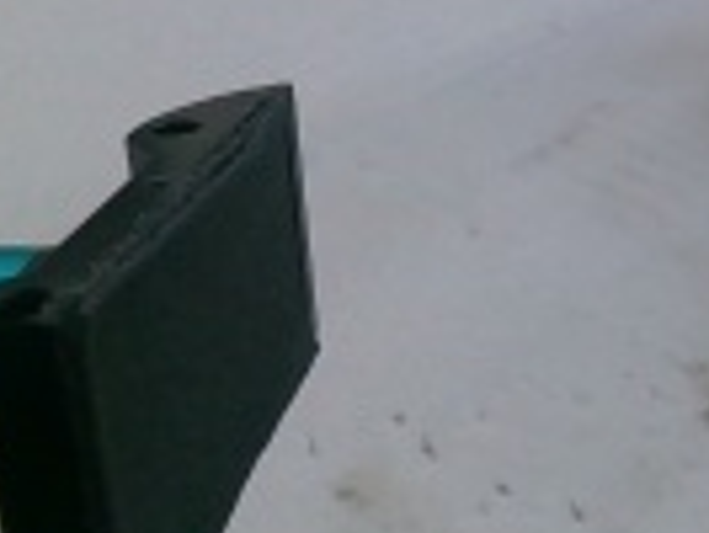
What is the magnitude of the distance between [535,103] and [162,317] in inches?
9.98

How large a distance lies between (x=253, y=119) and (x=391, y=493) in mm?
126

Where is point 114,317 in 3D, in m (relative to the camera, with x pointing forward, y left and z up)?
(0.077, 0.014, -0.003)

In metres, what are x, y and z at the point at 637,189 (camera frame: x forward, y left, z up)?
(0.292, -0.072, 0.020)

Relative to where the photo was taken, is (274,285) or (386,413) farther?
(386,413)

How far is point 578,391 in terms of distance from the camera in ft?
0.769

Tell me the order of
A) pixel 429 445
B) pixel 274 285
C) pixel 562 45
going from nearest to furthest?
pixel 274 285 < pixel 429 445 < pixel 562 45

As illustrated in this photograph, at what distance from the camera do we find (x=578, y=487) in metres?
0.215

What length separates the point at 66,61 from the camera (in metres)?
0.332

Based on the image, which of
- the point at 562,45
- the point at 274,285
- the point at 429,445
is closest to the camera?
the point at 274,285

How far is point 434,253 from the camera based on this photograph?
0.269 metres

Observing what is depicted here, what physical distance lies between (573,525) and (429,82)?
158mm

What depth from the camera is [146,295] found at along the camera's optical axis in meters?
0.081

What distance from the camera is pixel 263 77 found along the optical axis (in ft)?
1.082

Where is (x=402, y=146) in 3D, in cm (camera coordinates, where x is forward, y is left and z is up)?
(30.5, -1.3, 3.1)

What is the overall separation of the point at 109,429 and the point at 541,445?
157 mm

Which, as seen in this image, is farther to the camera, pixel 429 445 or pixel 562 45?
pixel 562 45

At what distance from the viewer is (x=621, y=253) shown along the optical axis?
27.0cm

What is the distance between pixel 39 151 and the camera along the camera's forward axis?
0.296 m

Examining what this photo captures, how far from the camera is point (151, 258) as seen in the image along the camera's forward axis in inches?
3.22

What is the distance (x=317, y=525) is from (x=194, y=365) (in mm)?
127
